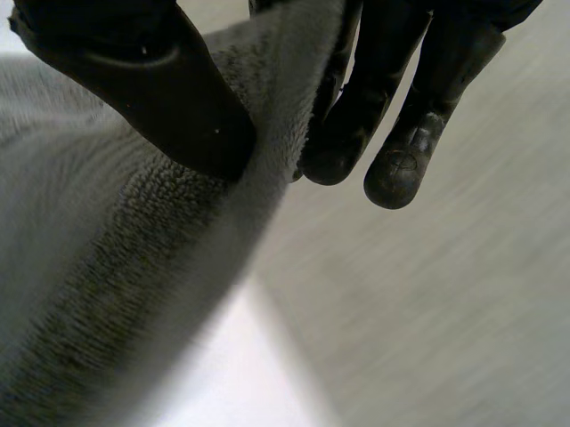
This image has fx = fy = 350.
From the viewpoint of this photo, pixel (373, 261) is 581 millimetres away.
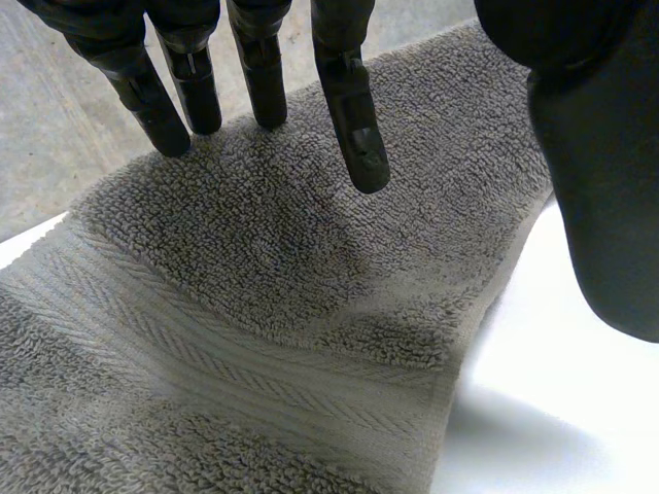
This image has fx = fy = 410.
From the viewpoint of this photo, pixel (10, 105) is 525 millimetres away.
